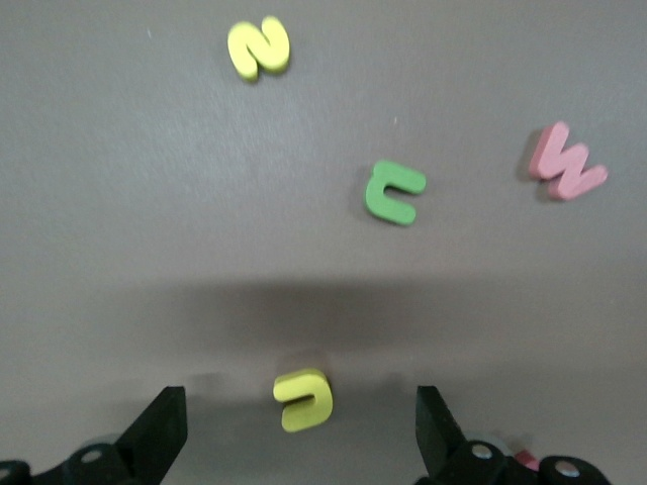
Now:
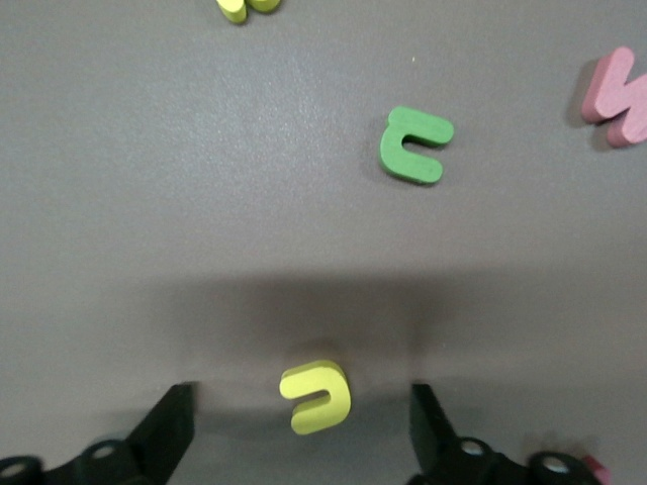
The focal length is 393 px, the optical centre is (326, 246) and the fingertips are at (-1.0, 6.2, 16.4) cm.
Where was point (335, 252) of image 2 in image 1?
[323, 276]
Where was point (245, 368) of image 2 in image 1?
[238, 363]
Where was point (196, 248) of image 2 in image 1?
[200, 268]
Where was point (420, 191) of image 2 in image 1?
[396, 230]
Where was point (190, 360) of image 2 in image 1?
[187, 357]
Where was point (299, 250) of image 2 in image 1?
[293, 274]
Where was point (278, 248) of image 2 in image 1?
[274, 272]
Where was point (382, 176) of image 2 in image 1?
[366, 216]
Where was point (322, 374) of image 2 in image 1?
[308, 381]
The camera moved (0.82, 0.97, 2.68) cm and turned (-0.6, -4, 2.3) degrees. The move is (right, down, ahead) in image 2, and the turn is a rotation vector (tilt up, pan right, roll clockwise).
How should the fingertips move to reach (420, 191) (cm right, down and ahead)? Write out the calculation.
Same point in image 1: (396, 230)
Lens distortion: small
Without the rotation = (396, 230) rotated by (0.6, 4, -2.3) degrees = (424, 222)
Shift in y = 222 - 191 = 31 px
Pixels from centre = 222 - 246 = -24 px
Depth = (focal length * move down - pixels from centre * move ahead) / shift = (393 * 0.97 - (-24) * 2.68) / 31 = (381.21 - (-64.32)) / 31 = 445.53 / 31 = 14.4 cm
Right of the camera = (x - centre x) * depth / focal length = (420 - 326) * 14.4 / 393 = 3.4 cm
Down from the camera = (y - centre y) * depth / focal length = (191 - 246) * 14.4 / 393 = -2.0 cm
Offset = (right, down, depth) - fingertips = (3.4, -2.0, 14.4) - (-1.0, 6.2, 16.4) = (4.4, -8.2, -2.0) cm
Would closing now pinch that exact spot? no
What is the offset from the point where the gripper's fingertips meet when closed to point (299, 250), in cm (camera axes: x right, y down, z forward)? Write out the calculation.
Same point in image 1: (293, 274)
Lens distortion: small
Without the rotation = (293, 274) rotated by (0.6, 4, -2.3) degrees = (322, 271)
Shift in x = 322 - 299 = 23 px
Pixels from centre = 322 - 326 = -4 px
Depth = (focal length * move right - pixels from centre * move ahead) / shift = (393 * 0.82 - (-4) * 2.68) / 23 = (322.26 - (-10.72)) / 23 = 332.98 / 23 = 14.5 cm
Right of the camera = (x - centre x) * depth / focal length = (299 - 326) * 14.5 / 393 = -1.0 cm
Down from the camera = (y - centre y) * depth / focal length = (250 - 246) * 14.5 / 393 = 0.1 cm
Offset = (right, down, depth) - fingertips = (-1.0, 0.1, 14.5) - (-1.0, 6.2, 16.4) = (0.0, -6.1, -1.9) cm
Would closing now pinch that exact spot? no
